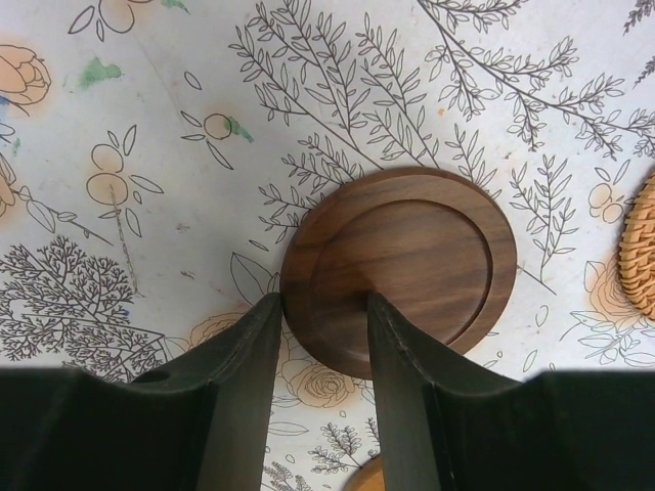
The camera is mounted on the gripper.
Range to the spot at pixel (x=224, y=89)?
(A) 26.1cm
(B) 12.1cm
B

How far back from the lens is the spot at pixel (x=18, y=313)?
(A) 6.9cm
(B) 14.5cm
B

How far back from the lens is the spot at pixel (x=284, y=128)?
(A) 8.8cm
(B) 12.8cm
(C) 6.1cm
B

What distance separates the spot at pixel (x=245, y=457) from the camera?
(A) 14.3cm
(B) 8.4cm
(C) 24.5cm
B

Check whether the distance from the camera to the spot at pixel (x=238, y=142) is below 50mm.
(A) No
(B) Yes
A

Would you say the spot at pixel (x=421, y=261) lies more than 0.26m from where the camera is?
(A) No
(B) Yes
A

